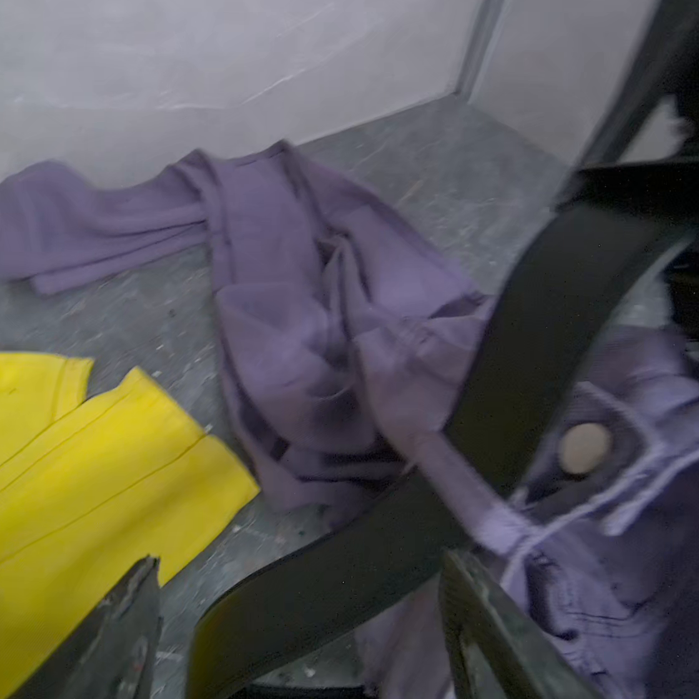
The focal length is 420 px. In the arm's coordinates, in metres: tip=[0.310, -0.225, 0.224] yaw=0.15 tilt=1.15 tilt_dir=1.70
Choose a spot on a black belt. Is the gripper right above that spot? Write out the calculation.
Black belt: at (542, 328)
Going straight down, the gripper lands at: (284, 666)
Gap right in the picture ≈ 0.069 m
Gap up in the picture ≈ 0.060 m
Picture right, in the arm's axes = (cos(yaw), sin(yaw)) = (cos(0.15), sin(0.15)) = (0.989, 0.149)
Picture up, in the arm's axes = (-sin(yaw), cos(yaw)) = (-0.149, 0.989)
Move = gap right · picture right + gap up · picture up = 0.069 · (0.989, 0.149) + 0.060 · (-0.149, 0.989) = (0.059, 0.070) m
Target = tip + move = (0.310, -0.225) + (0.059, 0.070) = (0.369, -0.155) m
Length of the move = √(0.059² + 0.070²) = 0.092 m
Lined up (within 0.02 m)? 0.092 ≥ 0.02, so no
